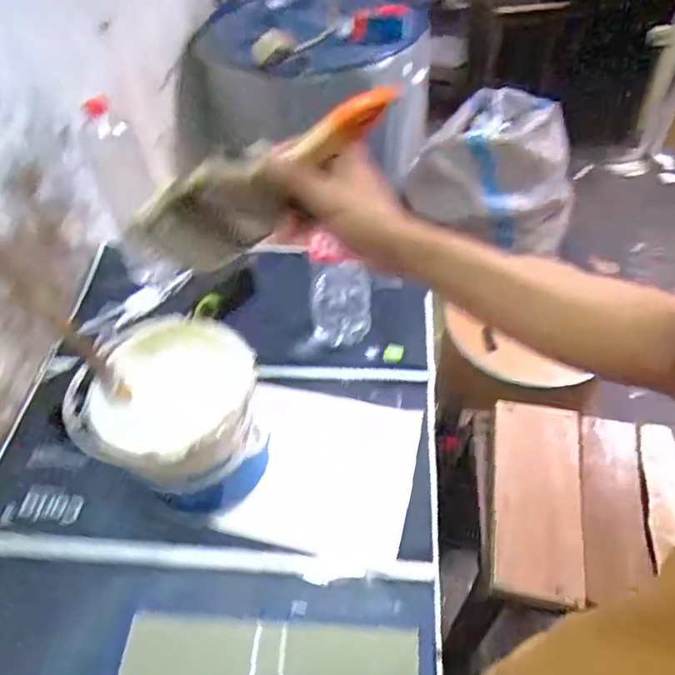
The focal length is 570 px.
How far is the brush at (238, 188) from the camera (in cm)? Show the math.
Edges: (150, 250), (398, 90)
Real span parallel to the image plane ≈ 22.9 cm
Span in pixels = √((398 - 150)² + (250 - 90)²) = 295 px
Distance = focal length × real span / span in pixels = 570 × 22.9 / 295 = 44.2 cm
